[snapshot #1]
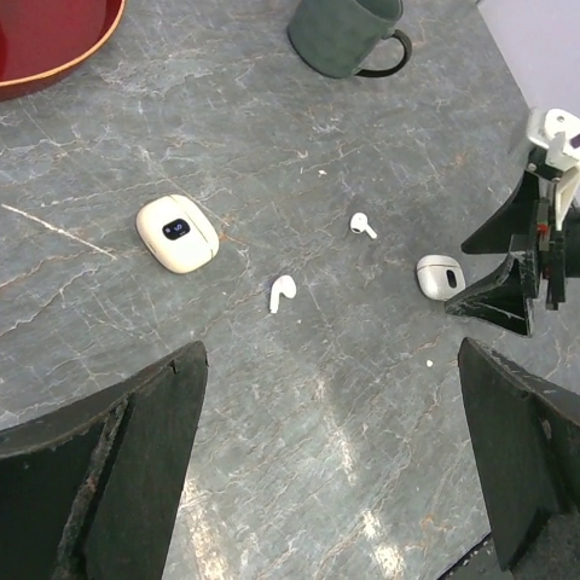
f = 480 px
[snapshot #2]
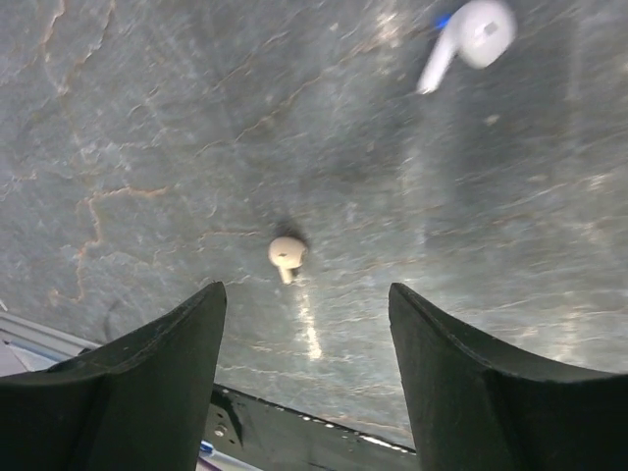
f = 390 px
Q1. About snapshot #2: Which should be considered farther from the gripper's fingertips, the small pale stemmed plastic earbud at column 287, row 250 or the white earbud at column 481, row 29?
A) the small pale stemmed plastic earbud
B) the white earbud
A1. B)

